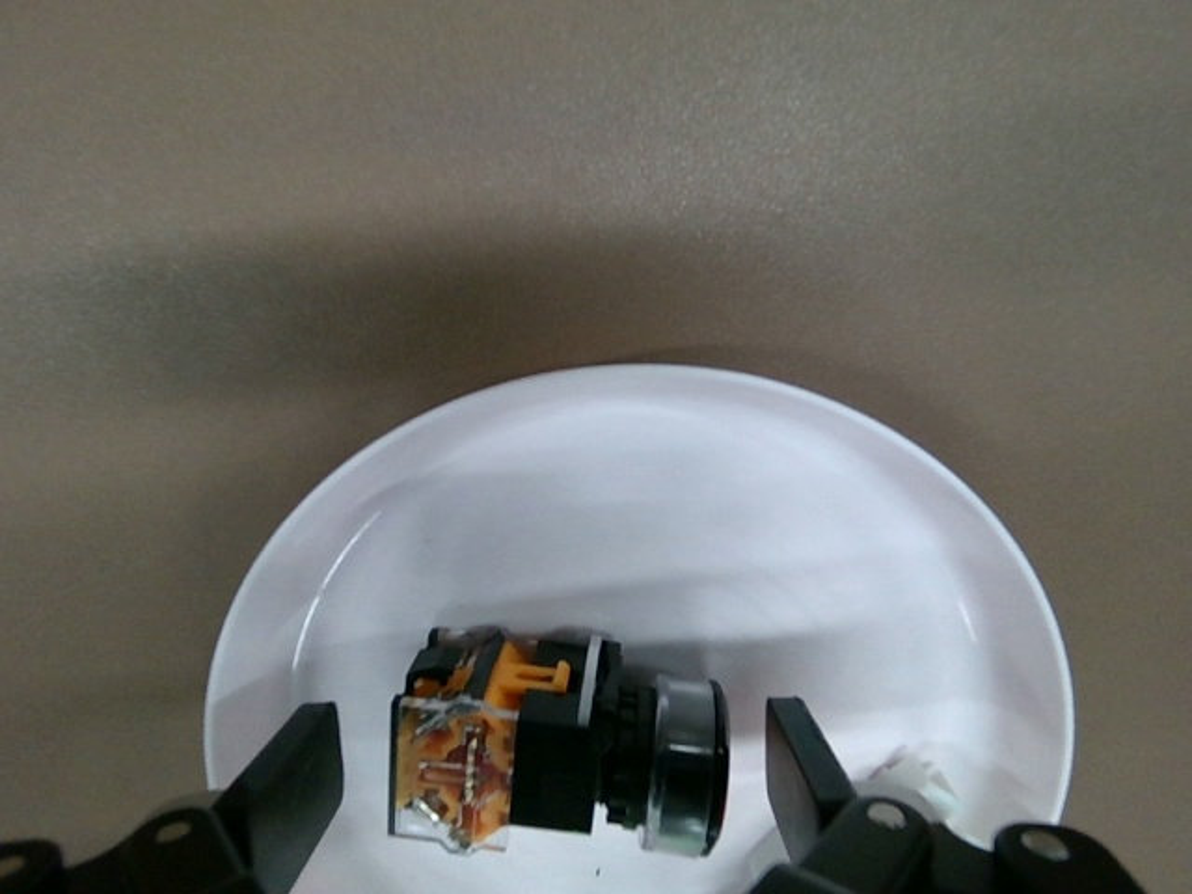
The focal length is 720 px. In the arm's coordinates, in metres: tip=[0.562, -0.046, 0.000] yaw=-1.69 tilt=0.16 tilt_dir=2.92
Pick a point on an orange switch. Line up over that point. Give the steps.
Orange switch: at (531, 747)
Where the gripper would land: (552, 712)
Offset right in the image ≈ -0.002 m
Offset up in the image ≈ 0.009 m (measured in the arm's xy plane; from this camera angle, the point appears below the landing spot)
Image right, in the arm's axes = (cos(yaw), sin(yaw)) = (cos(-1.69), sin(-1.69)) = (-0.119, -0.993)
Image up, in the arm's axes = (-sin(yaw), cos(yaw)) = (0.993, -0.119)
Move = offset right * image right + offset up * image up = -0.002 * (-0.119, -0.993) + 0.009 * (0.993, -0.119) = (0.009, 0.001) m
Goal = tip + move = (0.562, -0.046) + (0.009, 0.001) = (0.571, -0.045) m
Length of the move = sqrt(0.009^2 + 0.001^2) = 0.009 m
Lined up before the move (within 0.02 m)? 0.009 < 0.02, so yes
